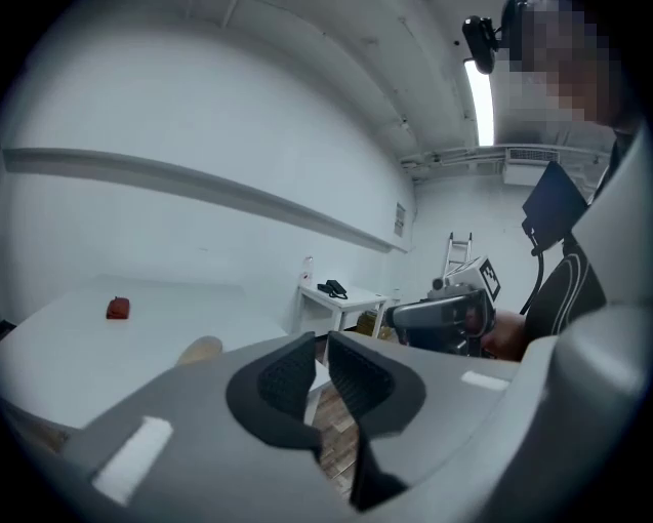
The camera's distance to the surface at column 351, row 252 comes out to 1.9 meters.
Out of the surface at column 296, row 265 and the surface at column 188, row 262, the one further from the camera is the surface at column 296, row 265.
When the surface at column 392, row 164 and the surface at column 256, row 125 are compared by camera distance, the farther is the surface at column 392, row 164.
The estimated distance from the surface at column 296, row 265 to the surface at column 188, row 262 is 0.9 meters.
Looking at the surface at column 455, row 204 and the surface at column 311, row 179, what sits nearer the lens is the surface at column 311, row 179.
